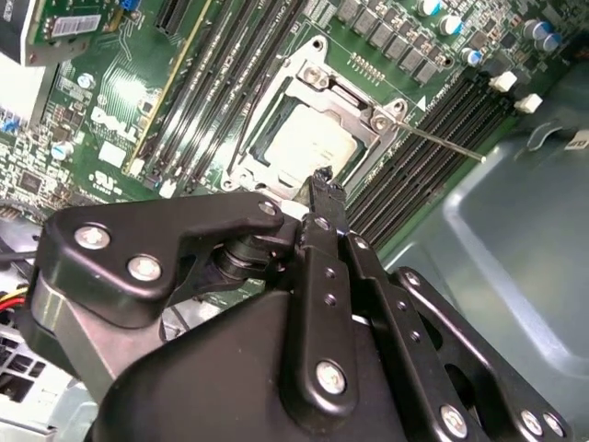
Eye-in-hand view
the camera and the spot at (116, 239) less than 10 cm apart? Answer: Yes.
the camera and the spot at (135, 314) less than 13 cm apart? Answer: Yes.
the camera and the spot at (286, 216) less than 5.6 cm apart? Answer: No.
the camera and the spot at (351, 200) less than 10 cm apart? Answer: No.
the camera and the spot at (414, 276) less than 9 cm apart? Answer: No.
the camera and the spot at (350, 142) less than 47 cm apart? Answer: Yes.
